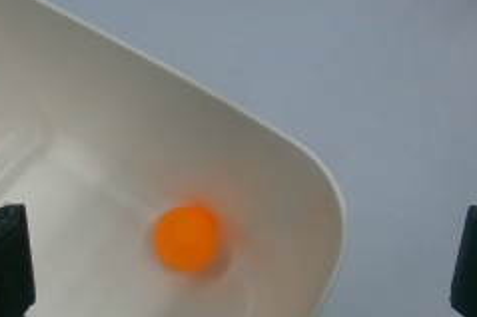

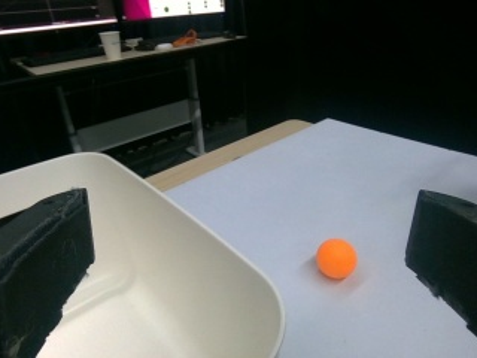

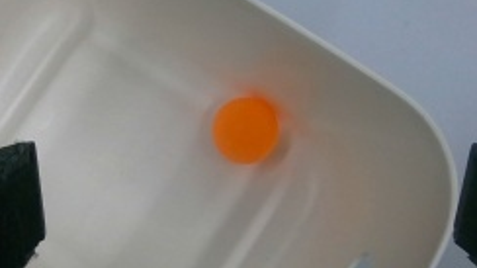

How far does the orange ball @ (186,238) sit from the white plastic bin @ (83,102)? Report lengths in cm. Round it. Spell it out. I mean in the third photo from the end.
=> Ten centimetres
